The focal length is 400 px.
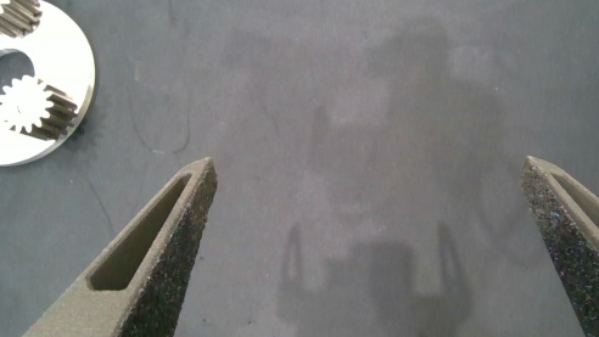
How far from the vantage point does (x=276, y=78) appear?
312 mm

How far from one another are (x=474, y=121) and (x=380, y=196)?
88 mm

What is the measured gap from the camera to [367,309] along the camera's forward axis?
0.886ft

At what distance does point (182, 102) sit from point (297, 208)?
12.5 cm

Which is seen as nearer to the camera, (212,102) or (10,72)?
(212,102)

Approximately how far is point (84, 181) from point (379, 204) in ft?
0.752

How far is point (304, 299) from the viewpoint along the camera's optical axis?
278mm

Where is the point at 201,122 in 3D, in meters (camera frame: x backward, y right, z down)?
(-0.315, -0.075, -0.035)

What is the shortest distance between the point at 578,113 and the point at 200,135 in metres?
0.281

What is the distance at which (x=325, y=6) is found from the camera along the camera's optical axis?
1.038ft

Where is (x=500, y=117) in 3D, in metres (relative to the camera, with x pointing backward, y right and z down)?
(-0.279, 0.147, -0.037)

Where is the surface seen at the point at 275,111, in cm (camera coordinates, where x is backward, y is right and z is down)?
(-30.7, -1.7, -4.3)

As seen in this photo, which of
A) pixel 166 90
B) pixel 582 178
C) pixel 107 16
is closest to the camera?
pixel 582 178

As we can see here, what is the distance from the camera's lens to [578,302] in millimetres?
89

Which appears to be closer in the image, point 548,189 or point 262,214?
point 548,189

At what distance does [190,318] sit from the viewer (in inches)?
11.37

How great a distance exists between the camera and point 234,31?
0.325 meters

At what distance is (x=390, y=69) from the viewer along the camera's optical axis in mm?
299

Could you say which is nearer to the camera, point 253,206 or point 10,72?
point 253,206

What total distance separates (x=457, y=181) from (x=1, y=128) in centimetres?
35.4

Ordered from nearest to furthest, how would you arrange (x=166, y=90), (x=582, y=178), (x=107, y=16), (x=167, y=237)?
(x=167, y=237), (x=582, y=178), (x=166, y=90), (x=107, y=16)

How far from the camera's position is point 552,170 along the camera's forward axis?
10.9cm
